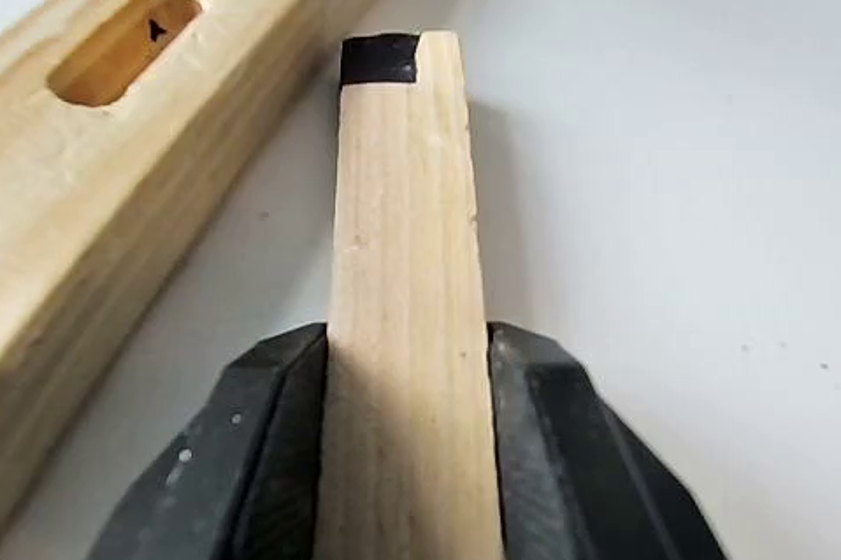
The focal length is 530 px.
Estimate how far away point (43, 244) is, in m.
0.084
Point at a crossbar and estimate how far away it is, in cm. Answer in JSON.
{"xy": [401, 172], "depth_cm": 11.1}
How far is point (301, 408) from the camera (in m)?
0.077
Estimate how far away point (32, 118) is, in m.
0.095
